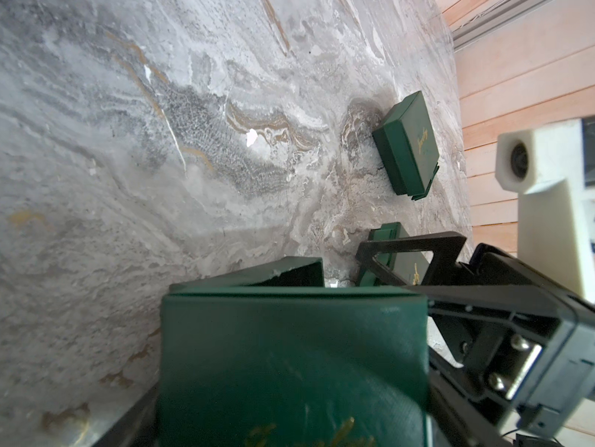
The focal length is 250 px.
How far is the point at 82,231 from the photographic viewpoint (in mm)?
102

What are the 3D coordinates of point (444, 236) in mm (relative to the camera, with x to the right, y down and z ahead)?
(114, 10, 192)

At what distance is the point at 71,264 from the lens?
9.9cm

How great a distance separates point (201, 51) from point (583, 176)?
0.200 m

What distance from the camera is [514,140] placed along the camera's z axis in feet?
0.438

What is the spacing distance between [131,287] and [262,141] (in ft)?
0.360

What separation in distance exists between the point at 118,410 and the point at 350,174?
22.2 centimetres

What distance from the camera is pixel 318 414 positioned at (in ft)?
0.220

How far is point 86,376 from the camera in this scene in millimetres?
98

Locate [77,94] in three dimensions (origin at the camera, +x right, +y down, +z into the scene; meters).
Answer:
(-0.091, -0.050, 0.106)

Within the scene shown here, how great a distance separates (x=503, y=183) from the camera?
0.478 feet

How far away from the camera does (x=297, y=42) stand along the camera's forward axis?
20.5 centimetres

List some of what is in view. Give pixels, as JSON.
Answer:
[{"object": "green lid", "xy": [289, 348]}]

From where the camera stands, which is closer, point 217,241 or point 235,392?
point 235,392

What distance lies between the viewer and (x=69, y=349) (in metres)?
0.096

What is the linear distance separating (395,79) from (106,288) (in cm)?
37.5

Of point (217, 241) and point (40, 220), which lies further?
point (217, 241)

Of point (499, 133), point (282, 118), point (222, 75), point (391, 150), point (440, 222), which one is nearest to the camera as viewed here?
point (222, 75)
